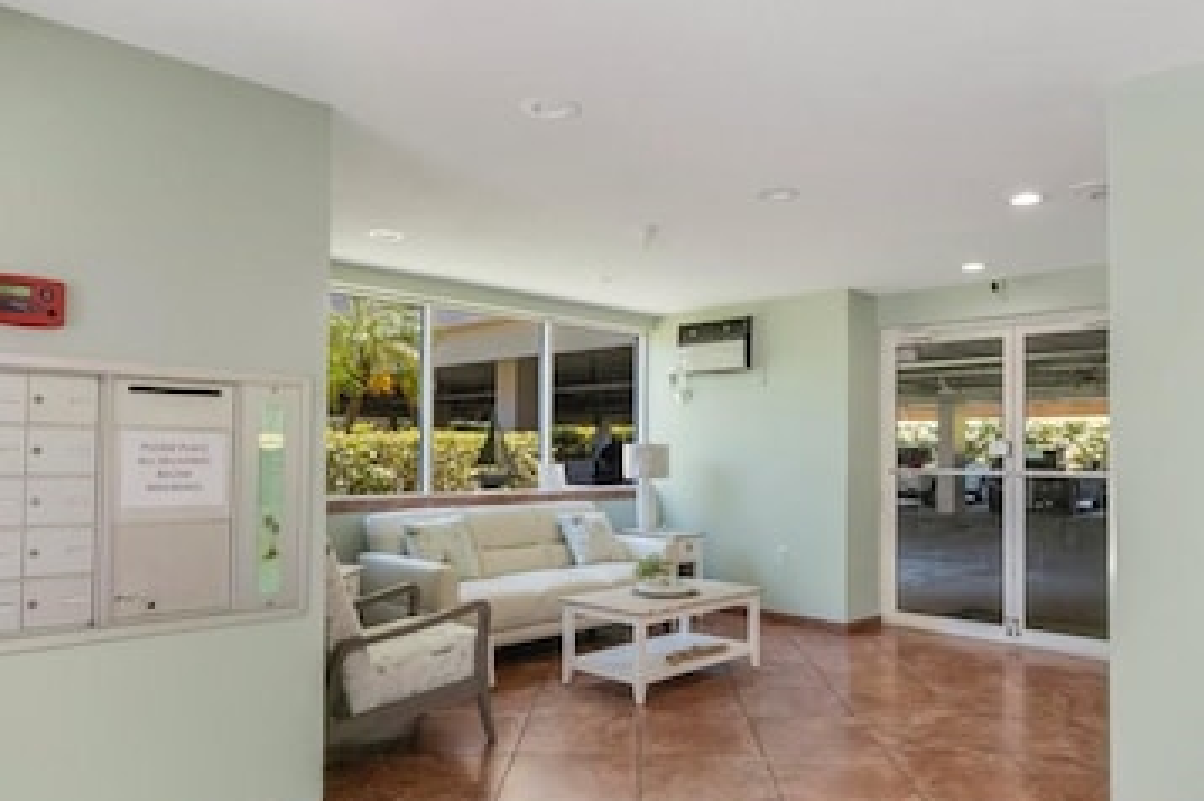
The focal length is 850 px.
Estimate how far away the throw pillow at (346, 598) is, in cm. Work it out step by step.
Edge pixels: (330, 547), (332, 649)
Physical size ≈ 39.1 cm
Size in pixels = √((332 − 330)² + (649 − 547)²) = 102 px
Depth = focal length × physical size ÷ size in pixels = 850 × 39.1 ÷ 102 = 325.8 cm
